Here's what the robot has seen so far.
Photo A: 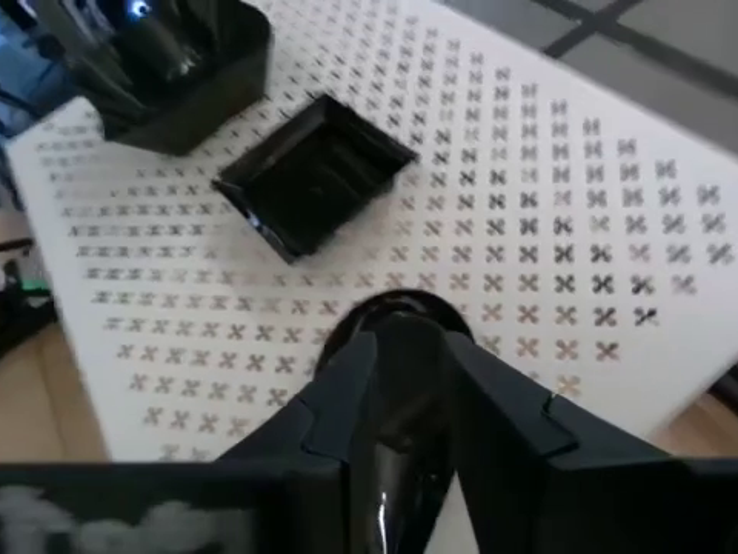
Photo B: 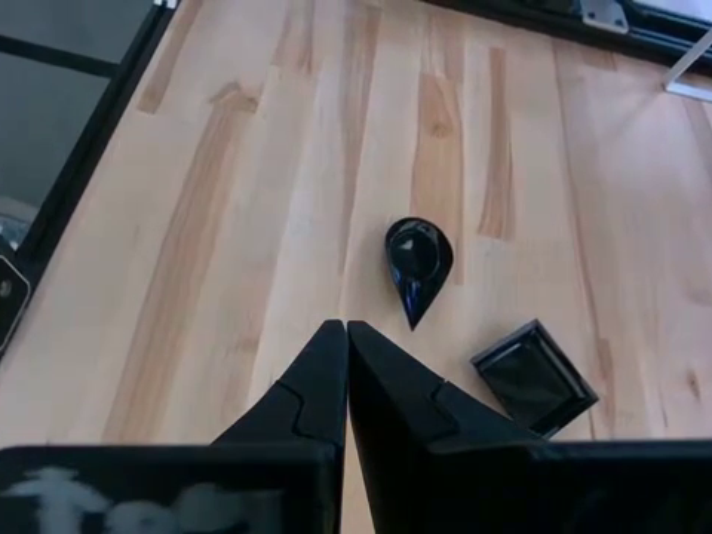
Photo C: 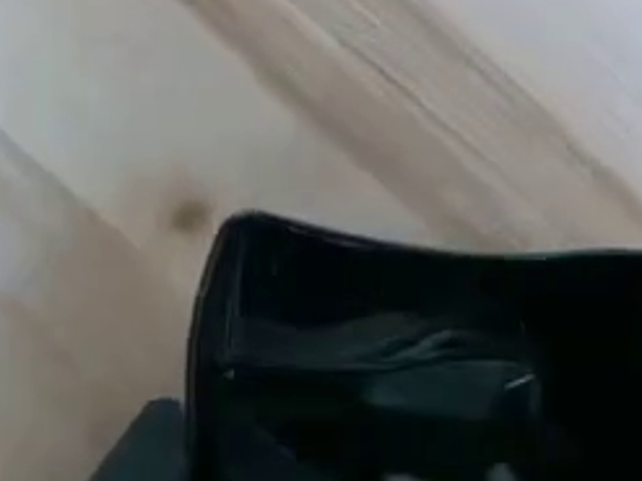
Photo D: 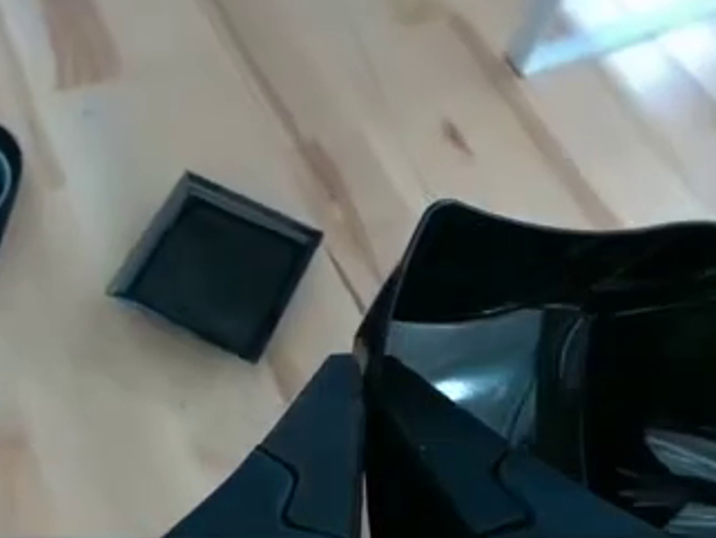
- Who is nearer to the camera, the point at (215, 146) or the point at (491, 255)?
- The point at (491, 255)
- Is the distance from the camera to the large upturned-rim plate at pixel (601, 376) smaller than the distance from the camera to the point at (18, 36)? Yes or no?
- Yes
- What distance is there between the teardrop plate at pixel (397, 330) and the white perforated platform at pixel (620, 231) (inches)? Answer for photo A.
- Approximately 3.2 in
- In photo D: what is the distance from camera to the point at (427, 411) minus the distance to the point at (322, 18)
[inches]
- Approximately -11.0 in
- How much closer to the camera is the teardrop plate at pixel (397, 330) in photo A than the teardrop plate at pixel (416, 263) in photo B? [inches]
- 7.4 in
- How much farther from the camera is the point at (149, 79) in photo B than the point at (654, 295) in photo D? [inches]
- 9.3 in
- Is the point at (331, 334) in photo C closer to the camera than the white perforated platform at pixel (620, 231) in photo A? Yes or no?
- Yes
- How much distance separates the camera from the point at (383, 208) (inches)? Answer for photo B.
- Approximately 14.5 in
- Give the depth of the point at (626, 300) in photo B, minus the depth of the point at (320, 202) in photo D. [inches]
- 2.8 in
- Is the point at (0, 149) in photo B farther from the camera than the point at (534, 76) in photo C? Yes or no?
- Yes
